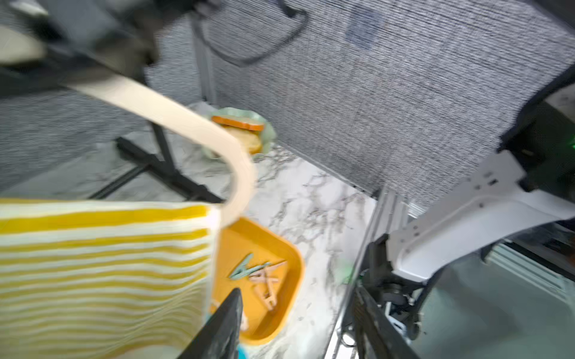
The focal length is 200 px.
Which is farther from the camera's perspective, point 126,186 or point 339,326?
point 126,186

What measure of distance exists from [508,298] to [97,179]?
99.1 centimetres

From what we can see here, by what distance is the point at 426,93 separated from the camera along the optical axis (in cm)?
44.9

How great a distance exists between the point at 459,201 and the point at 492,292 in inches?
17.86

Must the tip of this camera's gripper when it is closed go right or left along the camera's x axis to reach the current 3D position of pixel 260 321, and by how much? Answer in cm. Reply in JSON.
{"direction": "left", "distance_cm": 5.8}

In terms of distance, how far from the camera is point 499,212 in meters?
0.187

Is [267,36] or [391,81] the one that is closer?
[391,81]

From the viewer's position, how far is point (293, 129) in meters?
0.672

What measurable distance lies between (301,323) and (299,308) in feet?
0.077

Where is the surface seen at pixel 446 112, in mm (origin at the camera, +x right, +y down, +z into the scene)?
(342, -148, 450)

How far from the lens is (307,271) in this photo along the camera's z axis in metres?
0.422

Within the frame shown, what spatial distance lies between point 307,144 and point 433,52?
38.1 cm

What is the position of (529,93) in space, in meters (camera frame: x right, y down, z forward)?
(0.438, -0.157, 0.374)

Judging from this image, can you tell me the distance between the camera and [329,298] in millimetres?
399

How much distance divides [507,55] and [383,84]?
8.17 inches

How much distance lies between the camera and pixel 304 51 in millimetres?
521

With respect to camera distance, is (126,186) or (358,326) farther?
(126,186)

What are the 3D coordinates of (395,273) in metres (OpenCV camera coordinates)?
(0.149, 0.126, 0.297)

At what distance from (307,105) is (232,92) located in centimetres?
29.2

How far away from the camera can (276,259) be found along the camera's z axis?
16.54 inches

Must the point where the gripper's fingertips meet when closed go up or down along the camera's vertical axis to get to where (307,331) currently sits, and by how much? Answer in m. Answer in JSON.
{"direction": "down", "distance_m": 0.198}

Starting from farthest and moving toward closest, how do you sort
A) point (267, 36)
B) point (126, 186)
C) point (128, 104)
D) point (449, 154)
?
point (267, 36)
point (449, 154)
point (126, 186)
point (128, 104)

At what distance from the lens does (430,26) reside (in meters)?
0.388

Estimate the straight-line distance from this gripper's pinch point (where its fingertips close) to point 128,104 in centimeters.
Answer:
12.4

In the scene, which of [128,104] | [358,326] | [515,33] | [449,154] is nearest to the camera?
[358,326]

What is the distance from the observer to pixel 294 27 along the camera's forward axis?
0.501 meters

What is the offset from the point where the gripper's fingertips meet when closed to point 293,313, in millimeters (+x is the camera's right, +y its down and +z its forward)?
(-2, 175, 275)
